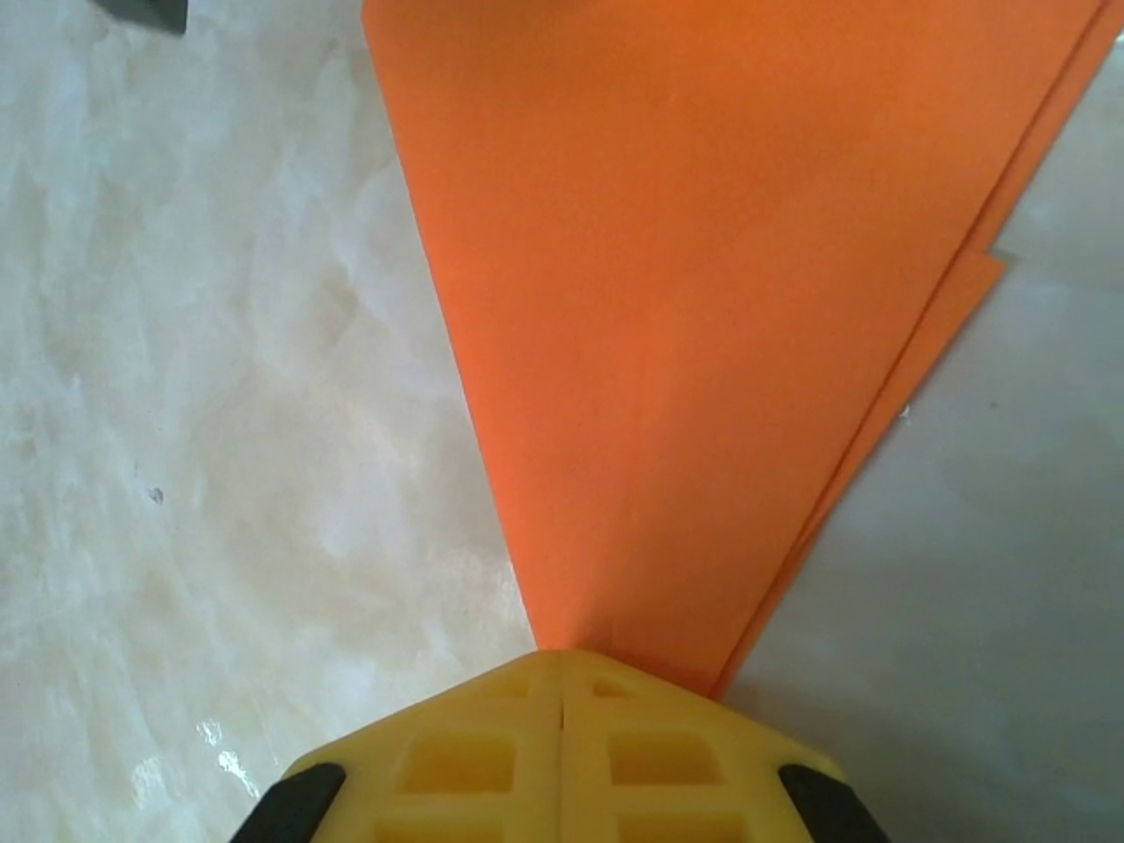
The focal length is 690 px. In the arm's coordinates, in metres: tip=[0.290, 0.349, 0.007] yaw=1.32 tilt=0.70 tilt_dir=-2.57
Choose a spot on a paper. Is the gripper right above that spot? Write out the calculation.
Paper: pixel (703, 317)
Going straight down, the gripper lands at: (570, 688)
Gap right in the picture ≈ 0.021 m
Gap up in the picture ≈ 0.049 m
Picture right, in the arm's axes = (cos(yaw), sin(yaw)) = (cos(1.32), sin(1.32)) = (0.248, 0.969)
Picture up, in the arm's axes = (-sin(yaw), cos(yaw)) = (-0.969, 0.248)
Move = gap right × picture right + gap up × picture up = 0.021 × (0.248, 0.969) + 0.049 × (-0.969, 0.248) = (-0.042, 0.033) m
Goal = tip + move = (0.290, 0.349) + (-0.042, 0.033) = (0.248, 0.382) m
Length of the move = √((-0.042)² + 0.033²) = 0.053 m
Lined up (within 0.02 m)? 0.053 ≥ 0.02, so no
